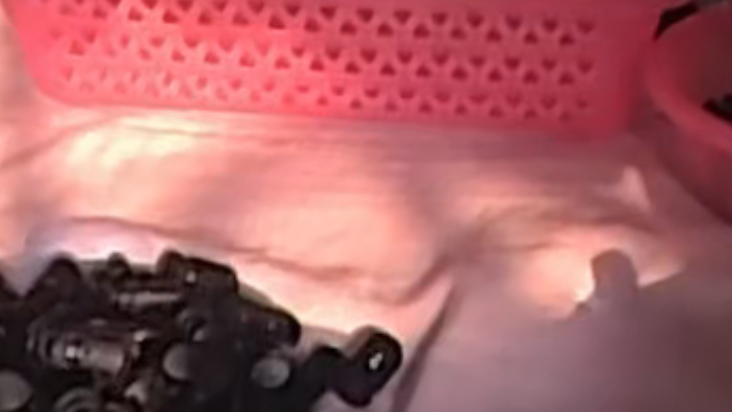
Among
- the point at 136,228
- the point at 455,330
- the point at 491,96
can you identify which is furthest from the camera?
the point at 491,96

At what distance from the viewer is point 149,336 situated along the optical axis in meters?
0.48

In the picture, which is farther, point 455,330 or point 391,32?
point 391,32

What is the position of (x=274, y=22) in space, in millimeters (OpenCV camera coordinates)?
(-36, -73, 613)

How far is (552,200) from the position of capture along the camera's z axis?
580mm

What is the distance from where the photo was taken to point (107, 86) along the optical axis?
643 millimetres

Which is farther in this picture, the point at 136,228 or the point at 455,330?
the point at 136,228

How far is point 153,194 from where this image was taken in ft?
1.95

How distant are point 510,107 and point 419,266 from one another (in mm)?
110

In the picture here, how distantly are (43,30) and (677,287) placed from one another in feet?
0.92

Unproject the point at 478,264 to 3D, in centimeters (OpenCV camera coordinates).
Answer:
(3.9, 2.0, 52.8)

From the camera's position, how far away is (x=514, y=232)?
554 mm

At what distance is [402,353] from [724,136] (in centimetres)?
15.1

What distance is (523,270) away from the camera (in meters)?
0.53

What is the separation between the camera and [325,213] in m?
0.58

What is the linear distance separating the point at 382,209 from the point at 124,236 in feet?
0.32

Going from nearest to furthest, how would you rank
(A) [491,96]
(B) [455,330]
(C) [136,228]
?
(B) [455,330]
(C) [136,228]
(A) [491,96]

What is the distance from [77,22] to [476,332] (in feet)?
0.76

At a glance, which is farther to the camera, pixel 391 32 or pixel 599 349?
pixel 391 32

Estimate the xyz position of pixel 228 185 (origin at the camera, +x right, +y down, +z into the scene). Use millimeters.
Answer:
(-53, -8, 604)

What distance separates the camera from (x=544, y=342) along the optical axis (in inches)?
19.48

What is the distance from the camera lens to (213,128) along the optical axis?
64.3 cm

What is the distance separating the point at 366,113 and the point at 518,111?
0.06 m
